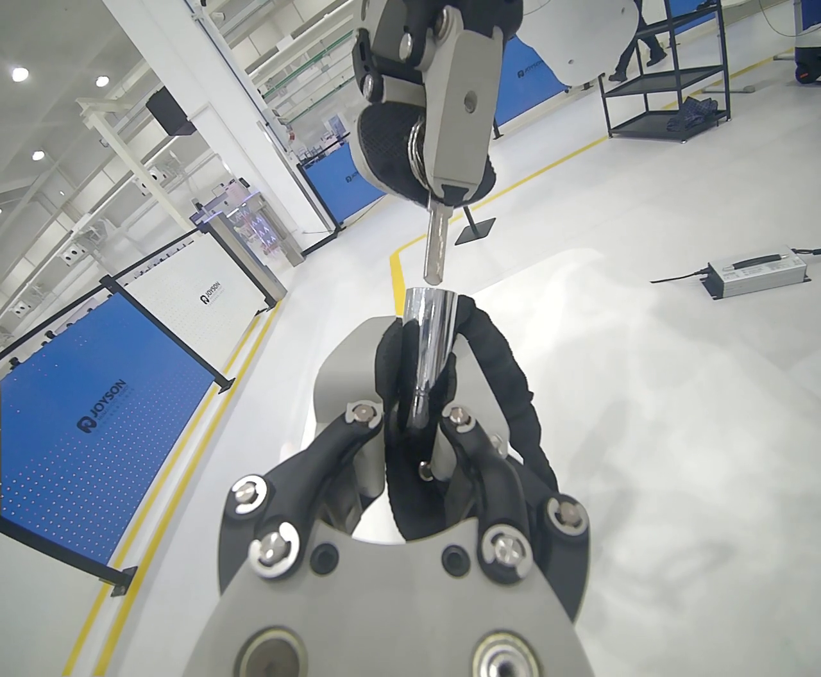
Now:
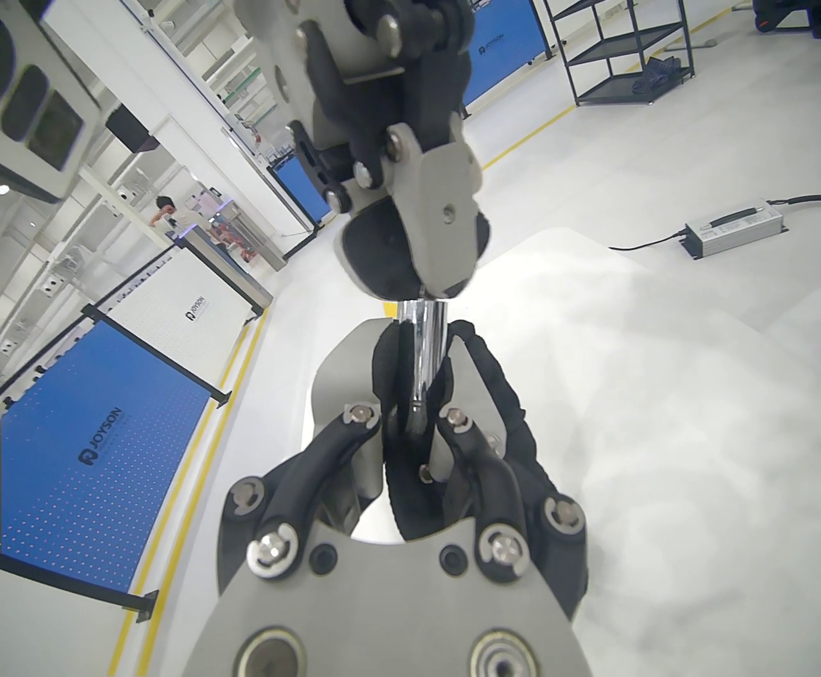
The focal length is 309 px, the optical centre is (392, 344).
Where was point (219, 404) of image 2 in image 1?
[221, 389]
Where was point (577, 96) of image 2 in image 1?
[611, 127]
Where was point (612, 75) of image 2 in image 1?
[647, 111]
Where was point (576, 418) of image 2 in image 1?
[589, 435]
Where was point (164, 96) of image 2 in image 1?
[206, 84]
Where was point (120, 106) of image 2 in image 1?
[163, 89]
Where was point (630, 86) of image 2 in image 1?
[664, 123]
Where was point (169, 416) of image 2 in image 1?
[171, 395]
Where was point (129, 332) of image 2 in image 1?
[144, 307]
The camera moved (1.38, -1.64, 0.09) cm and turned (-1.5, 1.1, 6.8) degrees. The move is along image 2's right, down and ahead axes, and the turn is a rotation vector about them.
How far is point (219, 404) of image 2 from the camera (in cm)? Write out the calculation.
Match in image 1: (221, 389)
Lens distortion: small
Without the rotation = (221, 389) rotated by (1.5, -1.1, -6.8) degrees = (220, 402)
Parallax in y = 402 − 404 = -2 px, too small to triangulate
Depth ≈ 263.5 cm
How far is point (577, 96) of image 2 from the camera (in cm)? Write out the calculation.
Match in image 1: (611, 127)
Lens distortion: too large to triangulate
Depth ≈ 245.6 cm
